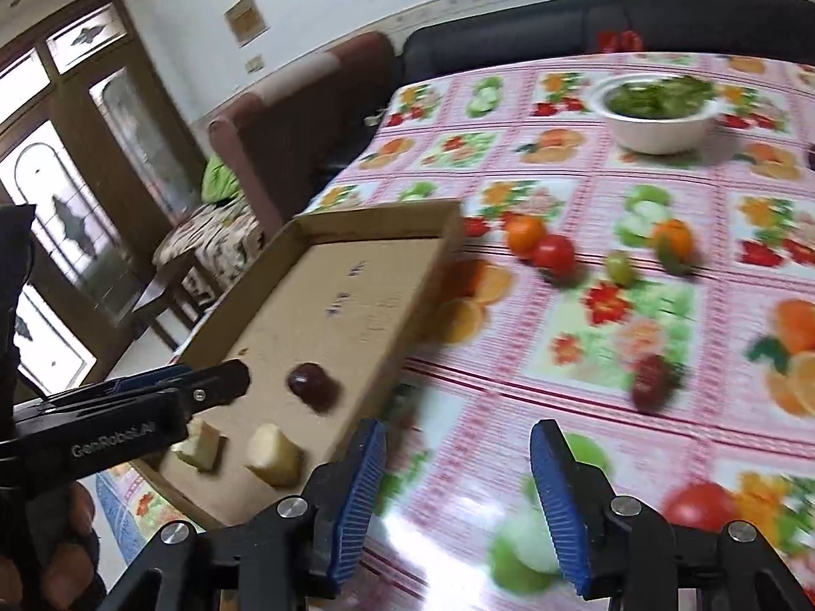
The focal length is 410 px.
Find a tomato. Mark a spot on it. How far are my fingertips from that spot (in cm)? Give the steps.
Where the fingertips would meet: pixel (457, 436), depth ≈ 12.9 cm
Tomato: pixel (555, 255), depth ≈ 26.8 cm
Forward = object depth − fingertip depth = 26.8 − 12.9 = 13.9 cm
Right of the fingertips ≈ 6.7 cm
Down from the fingertips ≈ -8.2 cm
Distance = √(forward² + right² + down²) = √(13.9² + 6.7² + (-8.2)²) = 17.5 cm
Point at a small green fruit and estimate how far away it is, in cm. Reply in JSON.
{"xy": [620, 268], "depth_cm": 25.5}
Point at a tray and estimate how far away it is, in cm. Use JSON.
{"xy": [375, 218], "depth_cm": 37.4}
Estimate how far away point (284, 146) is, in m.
1.305
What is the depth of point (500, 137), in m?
0.478
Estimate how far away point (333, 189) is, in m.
0.530
